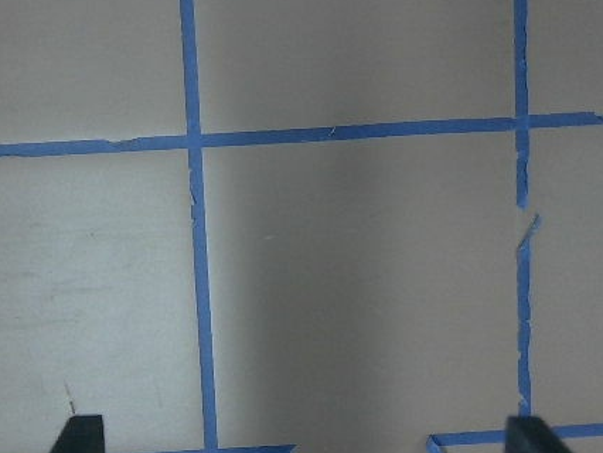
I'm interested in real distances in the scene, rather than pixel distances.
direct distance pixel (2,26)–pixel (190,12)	13.5 centimeters.
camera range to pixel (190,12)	45.8 centimeters.
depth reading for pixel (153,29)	45.7 centimeters.
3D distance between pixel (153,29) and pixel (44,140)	11.3 centimeters.
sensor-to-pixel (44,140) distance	46.1 centimeters.
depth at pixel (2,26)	44.6 centimeters.
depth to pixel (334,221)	48.9 centimeters.
